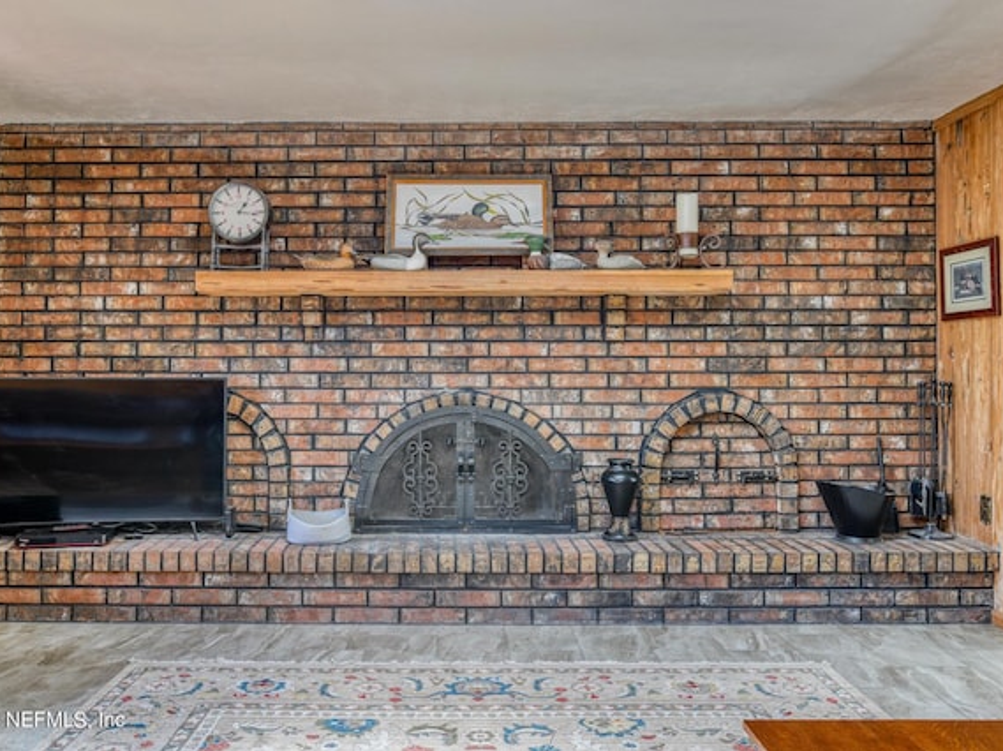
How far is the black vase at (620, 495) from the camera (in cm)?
350.1
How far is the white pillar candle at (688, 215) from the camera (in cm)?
354.3
